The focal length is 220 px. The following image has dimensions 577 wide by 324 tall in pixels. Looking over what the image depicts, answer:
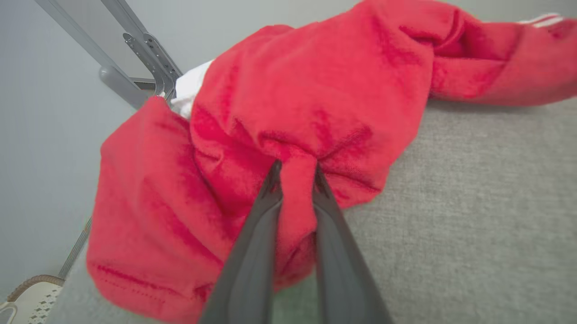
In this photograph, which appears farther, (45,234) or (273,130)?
(45,234)

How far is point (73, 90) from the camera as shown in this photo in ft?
1.338

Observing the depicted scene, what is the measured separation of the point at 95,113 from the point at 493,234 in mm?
627

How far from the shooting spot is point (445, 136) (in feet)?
0.348

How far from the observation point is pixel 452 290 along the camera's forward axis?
75 mm

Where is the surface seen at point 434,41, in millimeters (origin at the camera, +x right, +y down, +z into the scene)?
(77, -60, 112)

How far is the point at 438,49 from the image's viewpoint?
4.39 inches

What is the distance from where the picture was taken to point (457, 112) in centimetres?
11.2

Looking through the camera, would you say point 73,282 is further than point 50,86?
No

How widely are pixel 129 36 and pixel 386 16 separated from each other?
0.645m

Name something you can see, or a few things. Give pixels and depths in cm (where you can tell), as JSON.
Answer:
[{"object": "red garment", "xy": [315, 89]}, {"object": "striped cuff", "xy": [542, 20]}, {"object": "grey worktop", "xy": [473, 202], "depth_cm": 8.8}]

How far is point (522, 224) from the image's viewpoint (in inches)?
3.13

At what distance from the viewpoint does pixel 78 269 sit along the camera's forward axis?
0.123 metres

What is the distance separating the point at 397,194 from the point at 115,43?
0.655 metres

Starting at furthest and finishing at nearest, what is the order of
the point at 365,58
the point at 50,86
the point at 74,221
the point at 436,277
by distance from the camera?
1. the point at 74,221
2. the point at 50,86
3. the point at 365,58
4. the point at 436,277

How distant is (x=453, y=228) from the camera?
0.085m

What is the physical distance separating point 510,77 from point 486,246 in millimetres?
79

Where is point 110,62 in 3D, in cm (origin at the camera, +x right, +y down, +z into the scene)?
(-39.5, -20.8, 47.1)
